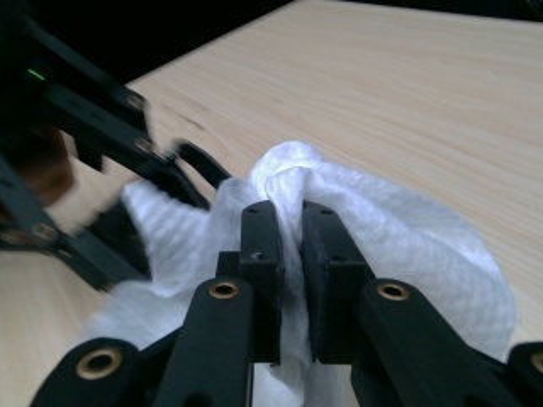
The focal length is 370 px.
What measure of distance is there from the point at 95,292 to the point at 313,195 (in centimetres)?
19.7

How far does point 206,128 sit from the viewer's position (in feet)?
1.247

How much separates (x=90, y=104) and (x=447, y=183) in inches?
9.05

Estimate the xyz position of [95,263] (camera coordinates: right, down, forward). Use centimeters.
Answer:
(-6.6, 2.3, 13.4)

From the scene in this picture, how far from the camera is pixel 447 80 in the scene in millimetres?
359

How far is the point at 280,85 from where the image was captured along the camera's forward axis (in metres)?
0.416

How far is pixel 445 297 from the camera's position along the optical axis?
0.324 feet

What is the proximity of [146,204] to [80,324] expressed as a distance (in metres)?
0.165

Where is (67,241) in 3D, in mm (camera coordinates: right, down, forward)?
(-77, 14, 133)

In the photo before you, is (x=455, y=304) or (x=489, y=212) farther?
(x=489, y=212)

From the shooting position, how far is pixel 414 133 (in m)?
0.311

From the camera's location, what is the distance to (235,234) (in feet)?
0.346

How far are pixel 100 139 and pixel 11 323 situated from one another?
17.3 cm

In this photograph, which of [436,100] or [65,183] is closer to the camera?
[65,183]

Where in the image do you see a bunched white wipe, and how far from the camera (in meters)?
(399, 246), 0.104 meters

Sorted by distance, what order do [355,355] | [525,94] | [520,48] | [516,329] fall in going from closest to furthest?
[355,355] → [516,329] → [525,94] → [520,48]

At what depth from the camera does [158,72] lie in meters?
0.516

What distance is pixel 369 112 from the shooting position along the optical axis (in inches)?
13.57
